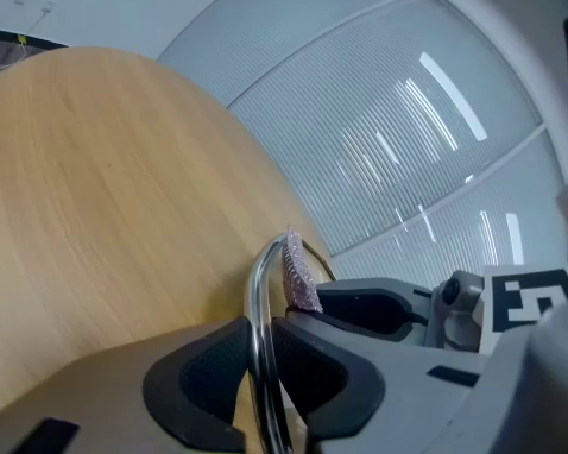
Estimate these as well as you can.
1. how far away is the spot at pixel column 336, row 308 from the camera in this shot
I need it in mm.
148 millimetres.
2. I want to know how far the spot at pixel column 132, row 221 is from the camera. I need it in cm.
Looks like 11.5 centimetres.
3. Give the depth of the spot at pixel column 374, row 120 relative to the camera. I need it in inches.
Roughly 30.1 inches from the viewpoint.
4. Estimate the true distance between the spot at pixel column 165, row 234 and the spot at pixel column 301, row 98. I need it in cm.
About 99.0 centimetres, straight-line.
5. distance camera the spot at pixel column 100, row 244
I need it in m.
Roughly 0.084 metres.
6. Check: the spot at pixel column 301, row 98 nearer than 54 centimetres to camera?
Nope
